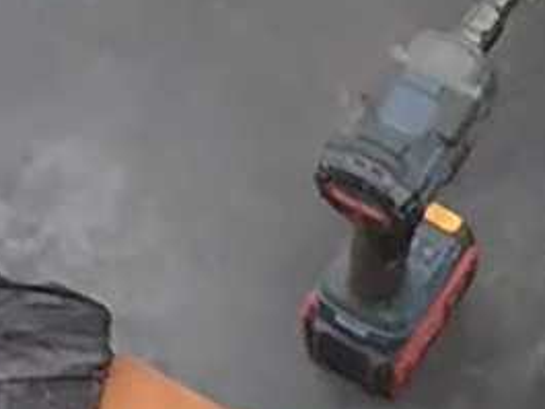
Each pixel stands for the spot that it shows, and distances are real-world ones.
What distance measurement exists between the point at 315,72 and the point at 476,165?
14.8 cm

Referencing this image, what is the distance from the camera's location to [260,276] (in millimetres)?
904

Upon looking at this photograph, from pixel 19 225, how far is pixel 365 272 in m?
0.29

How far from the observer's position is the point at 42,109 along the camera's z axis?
3.118 feet

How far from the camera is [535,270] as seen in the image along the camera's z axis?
0.89 metres

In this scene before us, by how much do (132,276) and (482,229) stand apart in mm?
259

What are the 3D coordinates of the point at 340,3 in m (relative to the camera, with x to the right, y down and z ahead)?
(0.056, -0.162, 0.997)

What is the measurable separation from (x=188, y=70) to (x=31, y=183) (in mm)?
152

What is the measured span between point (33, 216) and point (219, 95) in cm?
17.2

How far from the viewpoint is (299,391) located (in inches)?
34.02

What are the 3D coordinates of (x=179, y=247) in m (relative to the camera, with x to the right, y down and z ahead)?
(-0.067, 0.032, 0.918)

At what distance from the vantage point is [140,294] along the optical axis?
2.949 ft

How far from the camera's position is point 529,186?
36.55 inches

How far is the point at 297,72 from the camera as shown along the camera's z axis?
3.199 feet

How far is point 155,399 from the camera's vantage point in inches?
11.16

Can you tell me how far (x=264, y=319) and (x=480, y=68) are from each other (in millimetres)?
295

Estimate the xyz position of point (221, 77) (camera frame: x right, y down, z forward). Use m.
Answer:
(-0.039, -0.099, 0.977)

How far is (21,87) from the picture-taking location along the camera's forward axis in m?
0.96
